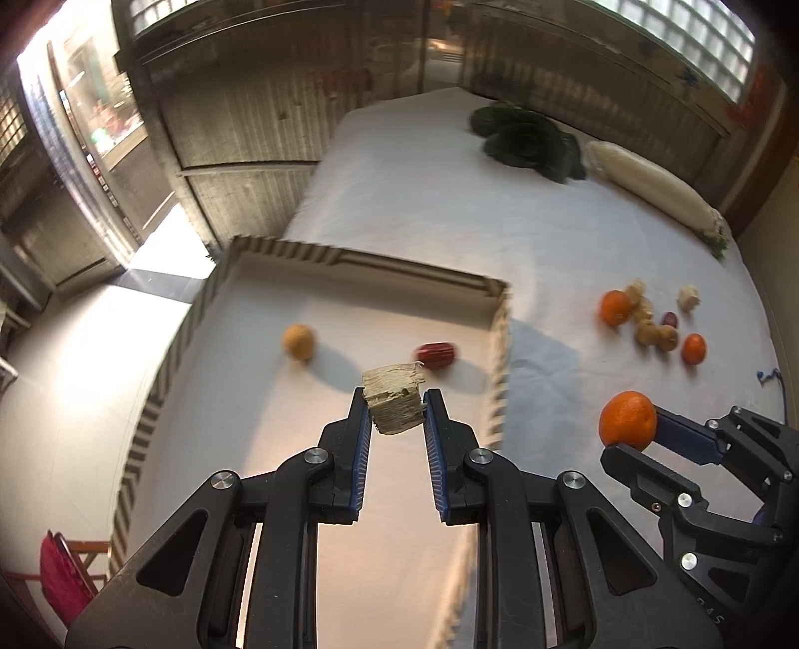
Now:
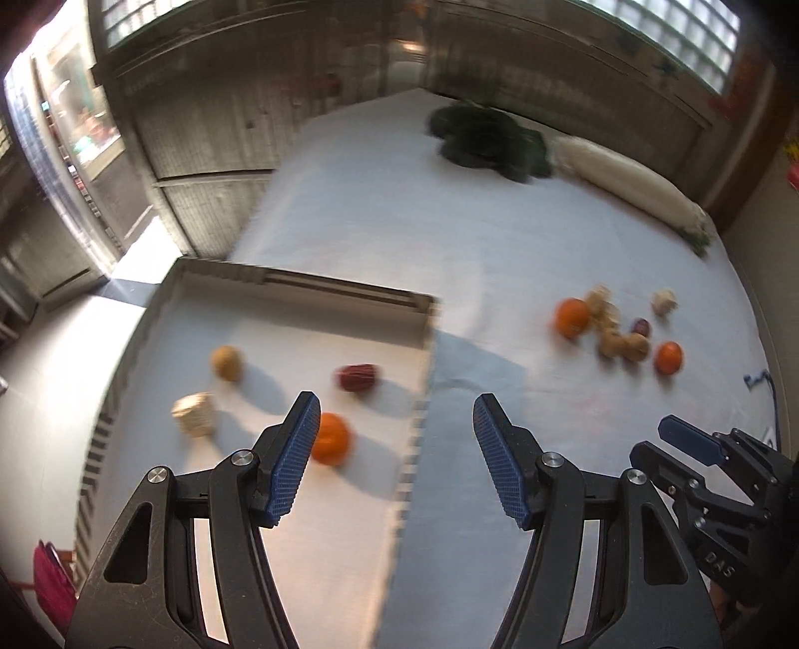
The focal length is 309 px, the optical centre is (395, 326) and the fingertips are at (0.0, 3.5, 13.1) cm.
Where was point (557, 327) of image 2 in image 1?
[601, 316]
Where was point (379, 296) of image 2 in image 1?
[453, 280]
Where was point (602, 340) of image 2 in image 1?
[639, 330]
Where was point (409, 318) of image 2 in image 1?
[481, 301]
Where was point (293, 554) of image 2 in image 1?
[370, 534]
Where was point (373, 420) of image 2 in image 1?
[449, 396]
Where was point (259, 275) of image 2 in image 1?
[332, 255]
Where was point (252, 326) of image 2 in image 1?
[321, 306]
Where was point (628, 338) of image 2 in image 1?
[660, 328]
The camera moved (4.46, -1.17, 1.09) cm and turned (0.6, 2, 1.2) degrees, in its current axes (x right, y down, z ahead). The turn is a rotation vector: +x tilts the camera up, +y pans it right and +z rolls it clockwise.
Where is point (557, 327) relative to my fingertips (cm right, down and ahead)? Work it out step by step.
In image 1: (601, 316)
Lens distortion: too large to triangulate
Depth by eye: about 23.0 cm
Right of the camera: about 13.4 cm
Down from the camera: about 0.1 cm
From the fingertips = (right, down, depth) - fingertips = (13.4, 0.1, 23.0) - (0.0, 3.5, 13.1) = (13.4, -3.4, 9.9) cm
If I closed now, would that point be between the fingertips? no
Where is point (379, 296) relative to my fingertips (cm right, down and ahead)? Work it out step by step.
In image 1: (453, 280)
Lens distortion: small
With the camera's turn undone = (453, 280) rotated by (-0.6, -2, -1.2) degrees = (441, 282)
Parallax in x = 441 - 379 = 62 px
Pixels from centre = 441 - 395 = 46 px
Depth = (focal length * move right - pixels from centre * move ahead) / parallax = (309 * 4.46 - 46 * 1.09) / 62 = (1378.14 - 50.14) / 62 = 1328 / 62 = 21.4 cm
Right of the camera = (x - centre x) * depth / focal length = (379 - 395) * 21.4 / 309 = -1.1 cm
Down from the camera = (y - centre y) * depth / focal length = (296 - 326) * 21.4 / 309 = -2.1 cm
From the fingertips = (right, down, depth) - fingertips = (-1.1, -2.1, 21.4) - (0.0, 3.5, 13.1) = (-1.1, -5.6, 8.3) cm
If I closed now, would that point be between the fingertips? no
